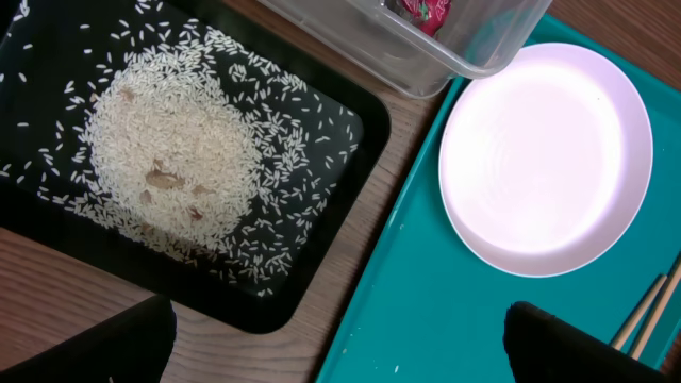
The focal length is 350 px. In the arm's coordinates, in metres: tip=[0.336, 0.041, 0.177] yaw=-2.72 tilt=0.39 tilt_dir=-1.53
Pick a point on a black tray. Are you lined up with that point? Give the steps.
Black tray: at (32, 217)
Where the gripper would land: (305, 212)
Error right in the picture ≈ -0.191 m
Error up in the picture ≈ -0.001 m
Picture right, in the arm's axes = (cos(yaw), sin(yaw)) = (cos(-2.72), sin(-2.72)) = (-0.912, -0.409)
Picture up, in the arm's axes = (-sin(yaw), cos(yaw)) = (0.409, -0.912)
Move = error right × picture right + error up × picture up = -0.191 × (-0.912, -0.409) + (-0.001) × (0.409, -0.912) = (0.174, 0.079) m
Target = tip + move = (0.336, 0.041) + (0.174, 0.079) = (0.510, 0.120) m
Distance to move = √(0.174² + 0.079²) = 0.191 m
Lined up (within 0.02 m)? 0.191 ≥ 0.02, so no
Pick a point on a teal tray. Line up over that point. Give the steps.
Teal tray: at (421, 329)
Where the gripper would land: (305, 212)
Error right in the picture ≈ 0.101 m
Error up in the picture ≈ -0.104 m
Picture right, in the arm's axes = (cos(yaw), sin(yaw)) = (cos(-2.72), sin(-2.72)) = (-0.912, -0.409)
Picture up, in the arm's axes = (-sin(yaw), cos(yaw)) = (0.409, -0.912)
Move = error right × picture right + error up × picture up = 0.101 × (-0.912, -0.409) + (-0.104) × (0.409, -0.912) = (-0.135, 0.054) m
Target = tip + move = (0.336, 0.041) + (-0.135, 0.054) = (0.201, 0.095) m
Distance to move = √((-0.135)² + 0.054²) = 0.145 m
Lined up already (within 0.02 m)? 0.145 ≥ 0.02, so no
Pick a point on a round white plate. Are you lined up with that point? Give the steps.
Round white plate: at (547, 148)
Where the gripper would land: (305, 212)
Error right in the picture ≈ 0.204 m
Error up in the picture ≈ 0.054 m
Picture right, in the arm's axes = (cos(yaw), sin(yaw)) = (cos(-2.72), sin(-2.72)) = (-0.912, -0.409)
Picture up, in the arm's axes = (-sin(yaw), cos(yaw)) = (0.409, -0.912)
Move = error right × picture right + error up × picture up = 0.204 × (-0.912, -0.409) + 0.054 × (0.409, -0.912) = (-0.164, -0.133) m
Target = tip + move = (0.336, 0.041) + (-0.164, -0.133) = (0.172, -0.092) m
Distance to move = √((-0.164)² + (-0.133)²) = 0.211 m
Lined up (within 0.02 m)? 0.211 ≥ 0.02, so no
